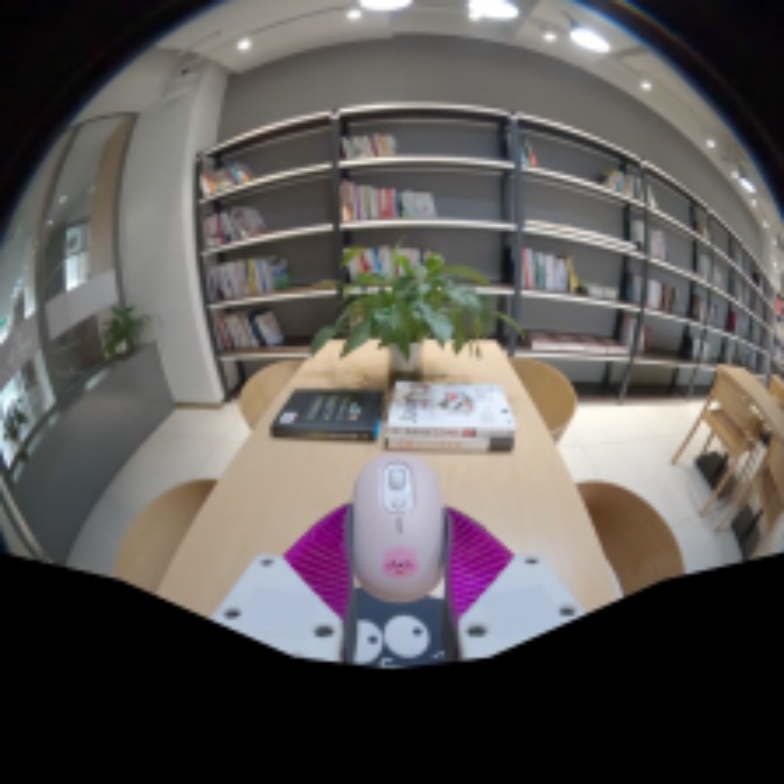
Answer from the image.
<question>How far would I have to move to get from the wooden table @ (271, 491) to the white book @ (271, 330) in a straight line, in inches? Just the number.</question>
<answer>77.3</answer>
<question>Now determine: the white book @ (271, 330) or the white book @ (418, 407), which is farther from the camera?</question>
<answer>white book @ (271, 330)</answer>
